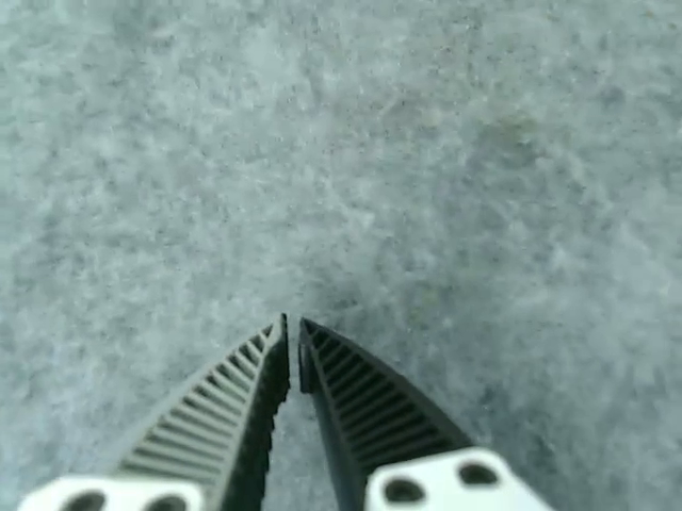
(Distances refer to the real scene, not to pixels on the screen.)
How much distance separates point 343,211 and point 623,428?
0.369 ft

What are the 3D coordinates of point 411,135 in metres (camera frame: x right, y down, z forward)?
(0.025, -0.044, 0.170)

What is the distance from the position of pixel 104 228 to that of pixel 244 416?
10.7 cm

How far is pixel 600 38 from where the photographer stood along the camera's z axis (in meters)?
0.173

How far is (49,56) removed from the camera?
182 millimetres

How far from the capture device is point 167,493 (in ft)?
0.233

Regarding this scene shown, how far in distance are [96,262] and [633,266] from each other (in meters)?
0.180

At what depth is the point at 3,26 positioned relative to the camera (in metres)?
0.185

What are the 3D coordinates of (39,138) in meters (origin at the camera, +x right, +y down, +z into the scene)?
(-0.109, -0.044, 0.175)

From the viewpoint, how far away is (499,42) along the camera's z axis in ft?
0.573

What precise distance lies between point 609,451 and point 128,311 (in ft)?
0.526

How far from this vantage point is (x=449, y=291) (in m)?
0.160

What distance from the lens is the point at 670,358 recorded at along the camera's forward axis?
0.502ft

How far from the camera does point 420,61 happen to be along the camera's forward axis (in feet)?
0.573

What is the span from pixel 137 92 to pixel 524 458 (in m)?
0.182

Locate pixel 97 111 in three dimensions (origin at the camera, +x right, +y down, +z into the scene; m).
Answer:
(-0.089, -0.054, 0.177)

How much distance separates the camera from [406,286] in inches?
6.33

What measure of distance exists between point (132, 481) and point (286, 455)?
0.275ft
